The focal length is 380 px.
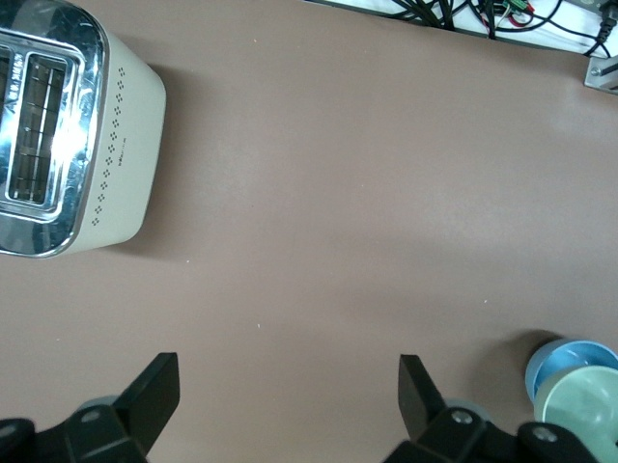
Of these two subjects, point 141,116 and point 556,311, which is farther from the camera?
point 556,311

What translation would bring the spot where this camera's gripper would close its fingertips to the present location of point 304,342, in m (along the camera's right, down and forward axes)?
(-0.001, 0.097, 0.389)

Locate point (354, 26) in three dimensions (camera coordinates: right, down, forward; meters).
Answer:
(0.060, -0.292, 0.519)

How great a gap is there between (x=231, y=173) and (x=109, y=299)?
25.7cm

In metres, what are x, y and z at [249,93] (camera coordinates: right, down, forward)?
(-0.087, -0.200, 0.523)

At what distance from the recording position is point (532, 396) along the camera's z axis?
1.678ft

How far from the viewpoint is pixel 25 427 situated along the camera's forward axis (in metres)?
0.101

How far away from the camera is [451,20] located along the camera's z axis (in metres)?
0.517

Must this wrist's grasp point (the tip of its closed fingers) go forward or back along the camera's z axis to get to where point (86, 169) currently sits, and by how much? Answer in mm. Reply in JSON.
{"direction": "forward", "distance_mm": 196}

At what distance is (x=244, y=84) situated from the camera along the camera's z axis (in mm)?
522

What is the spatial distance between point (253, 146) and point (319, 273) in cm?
20.5

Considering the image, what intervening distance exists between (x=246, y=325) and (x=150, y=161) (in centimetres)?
26.4

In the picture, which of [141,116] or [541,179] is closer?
[141,116]

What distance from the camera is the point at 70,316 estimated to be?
1.783 feet

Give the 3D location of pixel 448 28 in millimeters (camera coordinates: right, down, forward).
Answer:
(192, -291, 521)

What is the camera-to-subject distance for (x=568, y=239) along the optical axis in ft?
1.802

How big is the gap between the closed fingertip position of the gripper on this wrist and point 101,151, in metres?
0.325

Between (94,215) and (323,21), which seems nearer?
(94,215)

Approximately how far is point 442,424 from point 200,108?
517 mm

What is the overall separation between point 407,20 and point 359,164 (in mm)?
211

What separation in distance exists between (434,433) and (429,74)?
529 millimetres

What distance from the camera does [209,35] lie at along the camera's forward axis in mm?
515

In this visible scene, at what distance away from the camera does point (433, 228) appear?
544mm

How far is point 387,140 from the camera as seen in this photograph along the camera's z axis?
532mm

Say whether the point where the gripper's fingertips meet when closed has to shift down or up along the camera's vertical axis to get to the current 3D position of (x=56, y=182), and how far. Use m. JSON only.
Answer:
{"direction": "up", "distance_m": 0.113}

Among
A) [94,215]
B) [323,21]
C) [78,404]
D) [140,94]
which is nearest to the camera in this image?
[94,215]

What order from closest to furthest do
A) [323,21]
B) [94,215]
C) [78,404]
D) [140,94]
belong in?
[94,215] → [140,94] → [323,21] → [78,404]
